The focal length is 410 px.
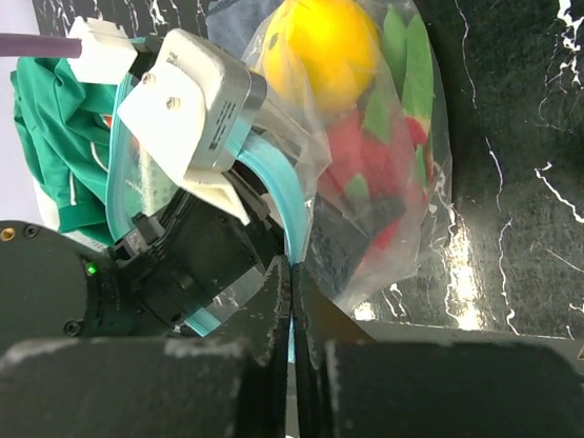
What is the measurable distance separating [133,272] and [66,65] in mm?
327

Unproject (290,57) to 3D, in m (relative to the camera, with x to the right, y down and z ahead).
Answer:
(-0.001, -0.092, 0.232)

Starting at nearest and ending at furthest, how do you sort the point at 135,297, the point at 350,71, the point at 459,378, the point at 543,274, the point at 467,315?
the point at 459,378
the point at 135,297
the point at 350,71
the point at 543,274
the point at 467,315

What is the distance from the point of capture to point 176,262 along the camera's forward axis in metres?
0.204

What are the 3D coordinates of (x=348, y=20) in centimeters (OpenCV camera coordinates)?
(3.5, -12.1, 24.9)

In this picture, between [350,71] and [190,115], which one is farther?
[350,71]

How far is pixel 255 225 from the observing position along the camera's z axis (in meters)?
0.196

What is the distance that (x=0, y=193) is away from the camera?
0.765 meters

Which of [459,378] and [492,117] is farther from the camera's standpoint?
[492,117]

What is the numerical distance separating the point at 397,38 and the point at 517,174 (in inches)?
4.96

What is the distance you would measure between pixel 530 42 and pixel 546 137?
6.2 cm

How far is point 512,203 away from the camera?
0.289 m

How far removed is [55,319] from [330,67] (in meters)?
0.189

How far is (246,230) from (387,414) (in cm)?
16.8

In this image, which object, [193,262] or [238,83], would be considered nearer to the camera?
[238,83]

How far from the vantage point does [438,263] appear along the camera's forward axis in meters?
0.337

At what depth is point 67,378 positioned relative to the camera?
33mm

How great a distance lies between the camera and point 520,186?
0.283 m

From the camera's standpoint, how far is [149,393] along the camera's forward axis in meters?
0.032

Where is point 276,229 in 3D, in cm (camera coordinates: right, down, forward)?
(-0.8, 0.5, 21.0)

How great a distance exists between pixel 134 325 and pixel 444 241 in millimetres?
239

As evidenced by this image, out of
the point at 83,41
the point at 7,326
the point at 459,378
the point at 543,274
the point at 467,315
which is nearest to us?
the point at 459,378

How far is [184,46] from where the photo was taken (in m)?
0.142
